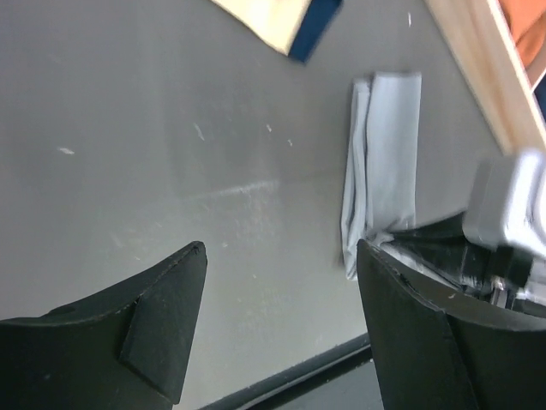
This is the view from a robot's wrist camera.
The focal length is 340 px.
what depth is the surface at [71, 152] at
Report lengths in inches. 7.7
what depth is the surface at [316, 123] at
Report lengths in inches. 10.3
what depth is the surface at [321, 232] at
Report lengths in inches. 11.5
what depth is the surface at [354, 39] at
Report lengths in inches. 10.1
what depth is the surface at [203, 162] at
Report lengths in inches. 9.1
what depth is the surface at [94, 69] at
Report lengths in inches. 7.4
